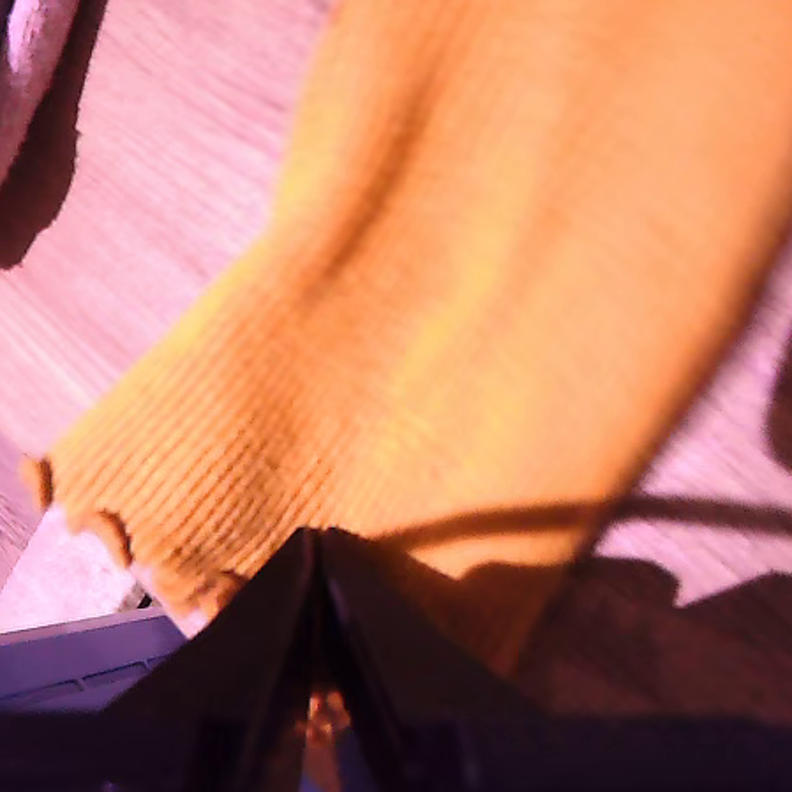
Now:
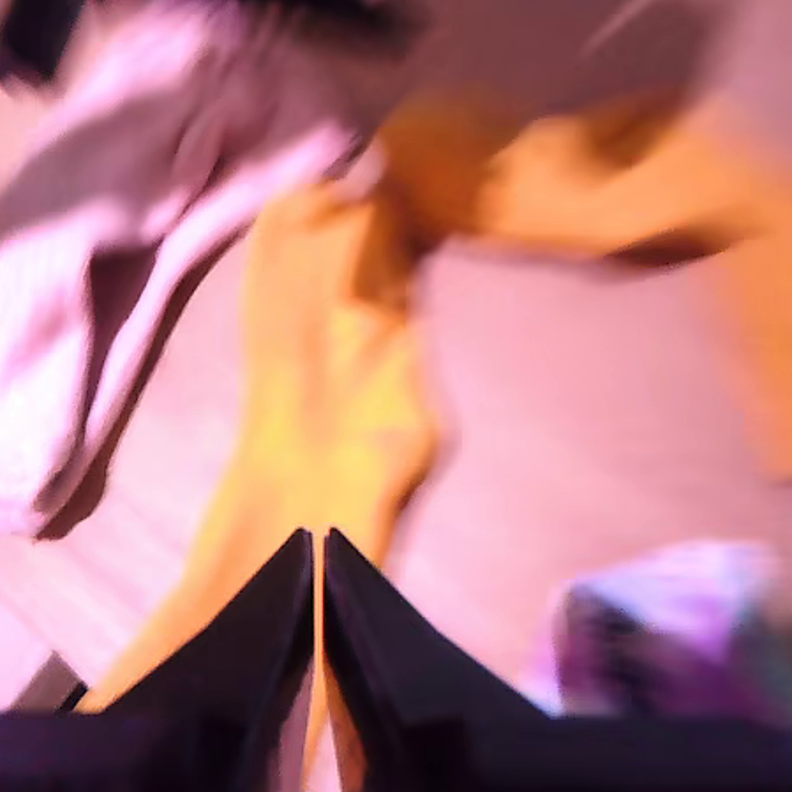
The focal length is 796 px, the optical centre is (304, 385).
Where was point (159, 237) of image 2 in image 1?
out of view
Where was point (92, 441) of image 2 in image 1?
[25, 69]
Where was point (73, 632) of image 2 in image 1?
[48, 428]
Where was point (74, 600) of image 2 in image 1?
[46, 373]
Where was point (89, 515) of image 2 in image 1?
[52, 219]
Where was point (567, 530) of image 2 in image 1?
out of view
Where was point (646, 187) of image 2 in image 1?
out of view
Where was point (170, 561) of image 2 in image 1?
[192, 294]
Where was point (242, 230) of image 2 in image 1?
out of view
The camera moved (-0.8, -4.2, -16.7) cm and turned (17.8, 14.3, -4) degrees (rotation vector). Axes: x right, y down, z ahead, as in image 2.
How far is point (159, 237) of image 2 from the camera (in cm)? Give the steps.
Match in image 1: out of view, so can't triangulate
Depth ≈ 34.4 cm
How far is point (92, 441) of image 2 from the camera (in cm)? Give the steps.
Match in image 1: (25, 69)
Lens distortion: small
Corrected for the turn = (25, 69) rotated by (-17.8, -14.3, 4) degrees = (-176, 285)
Shift in x = -176 - 92 = -268 px
Pixels from centre = -176 - 304 = -480 px
Depth = (focal length * move right - pixels from centre * move ahead) / shift = (796 * (-0.8) - (-480) * (-16.7)) / (-268) = (-636.8 - 8016) / (-268) = -8652.8 / (-268) = 32.3 cm
